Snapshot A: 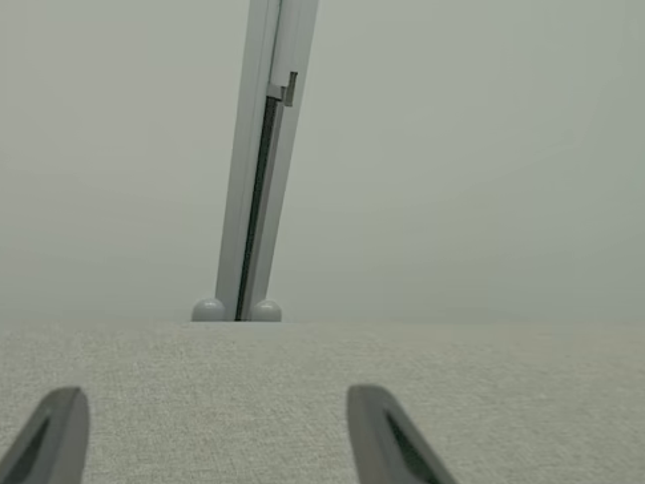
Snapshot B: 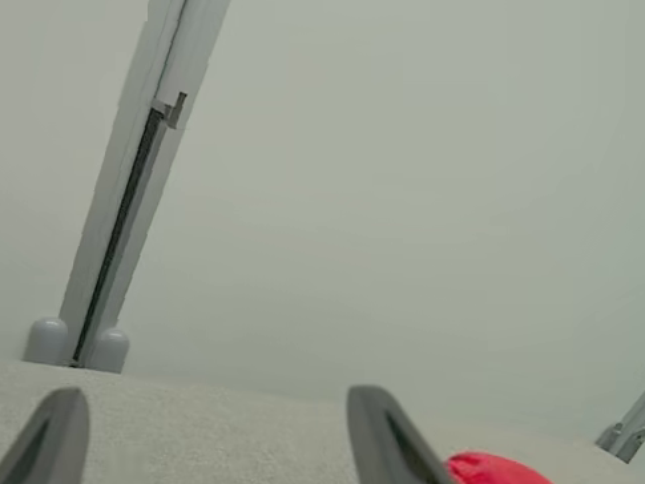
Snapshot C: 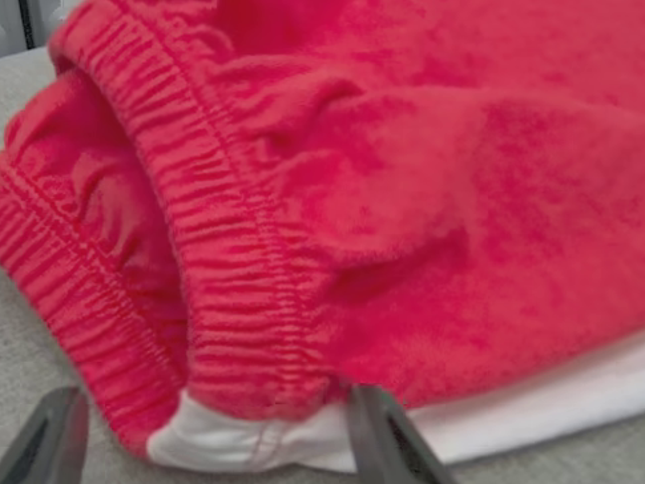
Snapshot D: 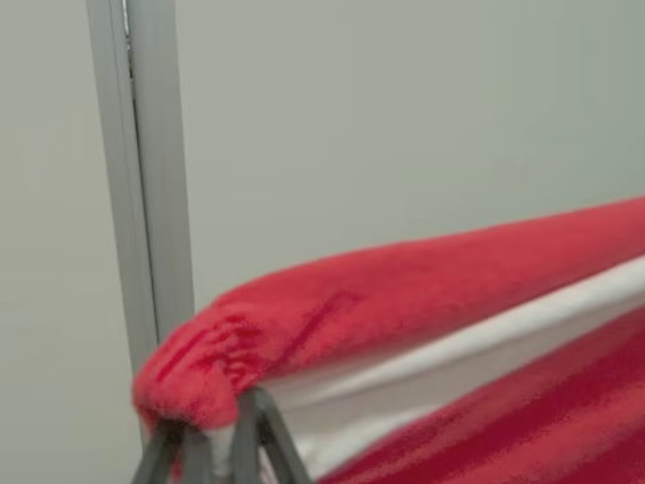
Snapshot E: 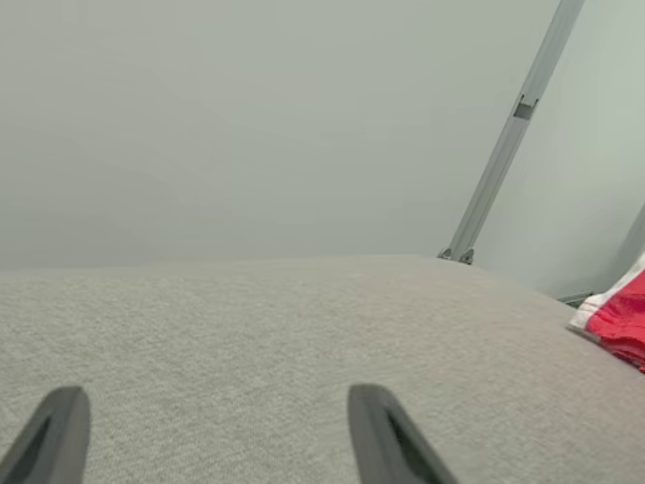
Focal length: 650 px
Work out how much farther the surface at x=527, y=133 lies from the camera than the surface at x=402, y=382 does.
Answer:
82.9 cm
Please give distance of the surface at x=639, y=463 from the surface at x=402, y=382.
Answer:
10.6 cm
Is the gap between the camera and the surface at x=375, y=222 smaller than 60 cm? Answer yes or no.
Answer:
No
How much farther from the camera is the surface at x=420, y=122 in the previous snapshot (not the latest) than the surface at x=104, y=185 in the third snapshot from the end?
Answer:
64.3 cm
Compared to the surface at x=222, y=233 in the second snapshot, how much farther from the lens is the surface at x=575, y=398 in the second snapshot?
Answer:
40.1 cm
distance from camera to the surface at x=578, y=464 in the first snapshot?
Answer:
33.6 cm
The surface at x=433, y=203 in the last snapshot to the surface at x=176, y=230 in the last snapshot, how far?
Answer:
46.8 cm
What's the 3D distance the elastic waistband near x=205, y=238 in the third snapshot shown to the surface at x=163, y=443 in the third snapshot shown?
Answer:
3.7 cm
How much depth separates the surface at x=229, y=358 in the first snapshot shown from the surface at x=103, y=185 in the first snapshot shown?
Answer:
29.7 cm
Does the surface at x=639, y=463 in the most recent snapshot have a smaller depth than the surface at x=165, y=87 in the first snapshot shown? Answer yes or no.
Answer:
Yes
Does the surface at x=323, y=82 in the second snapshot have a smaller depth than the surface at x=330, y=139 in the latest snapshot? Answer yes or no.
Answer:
Yes
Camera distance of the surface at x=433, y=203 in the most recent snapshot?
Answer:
105.2 cm
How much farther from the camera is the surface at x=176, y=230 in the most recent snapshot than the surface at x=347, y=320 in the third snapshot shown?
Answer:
59.8 cm
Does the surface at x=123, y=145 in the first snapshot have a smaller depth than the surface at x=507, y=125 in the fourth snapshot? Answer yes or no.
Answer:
Yes
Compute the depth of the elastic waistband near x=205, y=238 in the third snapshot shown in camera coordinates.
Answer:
11.3 cm
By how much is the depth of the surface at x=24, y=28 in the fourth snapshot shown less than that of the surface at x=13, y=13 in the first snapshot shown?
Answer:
11.4 cm
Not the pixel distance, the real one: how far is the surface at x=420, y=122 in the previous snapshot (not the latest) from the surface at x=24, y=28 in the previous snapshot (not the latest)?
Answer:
43.3 cm
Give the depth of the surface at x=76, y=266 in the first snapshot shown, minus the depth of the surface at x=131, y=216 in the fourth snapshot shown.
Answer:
12.7 cm
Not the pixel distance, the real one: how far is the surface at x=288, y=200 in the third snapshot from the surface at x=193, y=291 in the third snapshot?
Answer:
2.4 cm
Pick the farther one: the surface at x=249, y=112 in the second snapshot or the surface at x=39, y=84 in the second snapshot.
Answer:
The surface at x=249, y=112 in the second snapshot
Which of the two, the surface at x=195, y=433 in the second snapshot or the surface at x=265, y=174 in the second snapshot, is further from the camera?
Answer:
The surface at x=265, y=174 in the second snapshot
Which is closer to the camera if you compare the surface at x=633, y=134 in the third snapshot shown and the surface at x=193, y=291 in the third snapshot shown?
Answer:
The surface at x=193, y=291 in the third snapshot shown
